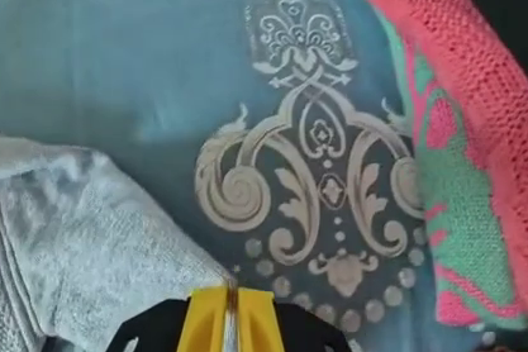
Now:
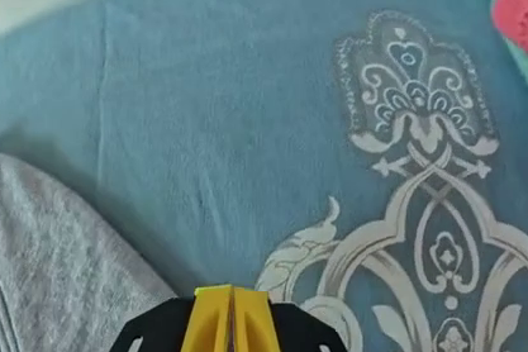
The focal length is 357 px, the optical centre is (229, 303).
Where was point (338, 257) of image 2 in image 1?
[249, 140]
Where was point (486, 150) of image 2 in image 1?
[348, 66]
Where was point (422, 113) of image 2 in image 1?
[302, 46]
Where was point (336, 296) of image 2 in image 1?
[249, 165]
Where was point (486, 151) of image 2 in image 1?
[348, 67]
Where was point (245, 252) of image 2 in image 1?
[185, 143]
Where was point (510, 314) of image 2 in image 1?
[372, 169]
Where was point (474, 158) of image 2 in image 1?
[339, 73]
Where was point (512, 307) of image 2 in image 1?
[372, 164]
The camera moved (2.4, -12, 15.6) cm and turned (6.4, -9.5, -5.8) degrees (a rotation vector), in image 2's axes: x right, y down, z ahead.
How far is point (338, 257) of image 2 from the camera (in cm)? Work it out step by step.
Same point in image 1: (249, 140)
Lens distortion: too large to triangulate
Estimated depth ≈ 31.2 cm
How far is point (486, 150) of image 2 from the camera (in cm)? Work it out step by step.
Same point in image 1: (348, 66)
Lens distortion: too large to triangulate
Estimated depth ≈ 27.9 cm
